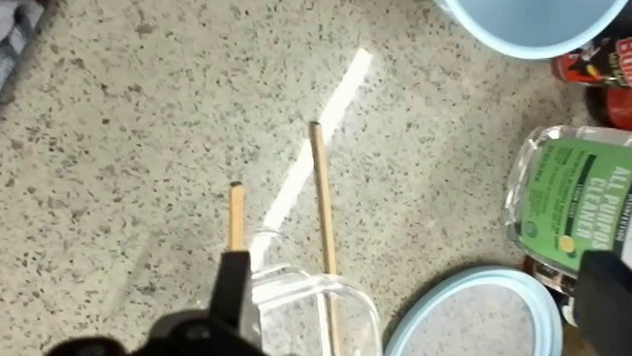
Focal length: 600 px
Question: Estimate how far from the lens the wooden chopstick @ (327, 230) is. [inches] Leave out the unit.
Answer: 16.6

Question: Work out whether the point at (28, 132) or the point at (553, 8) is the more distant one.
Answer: point at (553, 8)

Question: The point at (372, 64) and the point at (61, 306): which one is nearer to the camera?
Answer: point at (61, 306)

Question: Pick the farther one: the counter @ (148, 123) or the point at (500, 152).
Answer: point at (500, 152)

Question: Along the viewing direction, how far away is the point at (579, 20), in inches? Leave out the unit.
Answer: 15.8

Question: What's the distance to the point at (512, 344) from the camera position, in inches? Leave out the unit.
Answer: 20.5

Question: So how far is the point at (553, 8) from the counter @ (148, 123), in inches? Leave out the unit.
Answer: 11.0

